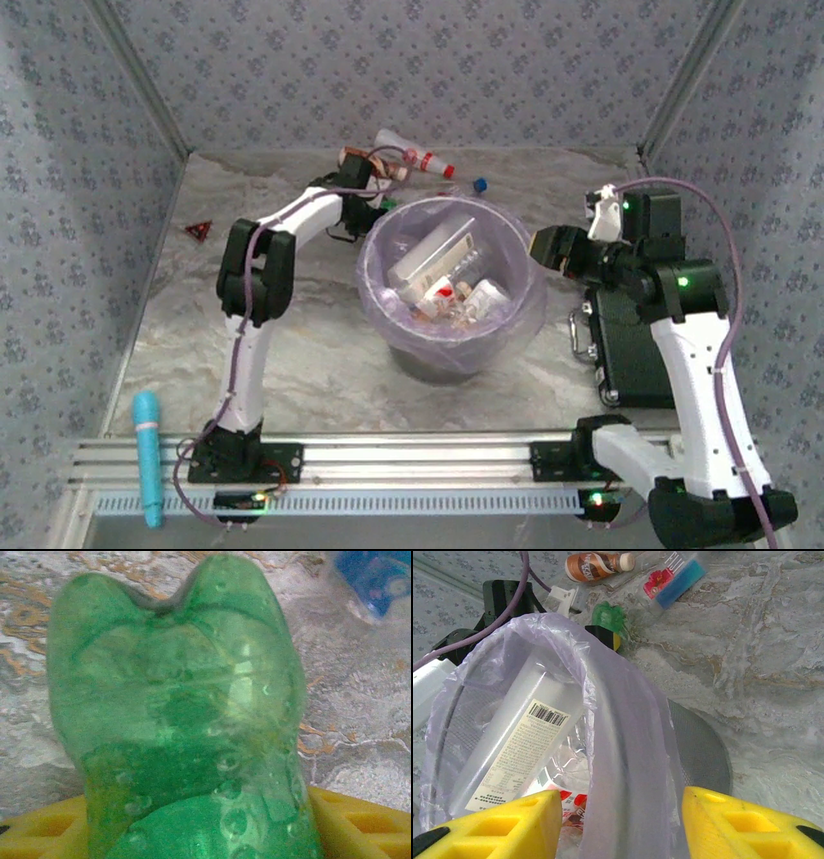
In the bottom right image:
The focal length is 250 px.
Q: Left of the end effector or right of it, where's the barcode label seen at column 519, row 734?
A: Left
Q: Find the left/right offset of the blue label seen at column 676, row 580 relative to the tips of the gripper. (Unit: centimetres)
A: Right 9 centimetres
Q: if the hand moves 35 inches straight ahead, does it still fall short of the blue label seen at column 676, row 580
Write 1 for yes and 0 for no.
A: 0
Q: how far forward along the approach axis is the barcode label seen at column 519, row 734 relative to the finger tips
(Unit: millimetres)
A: 101 millimetres
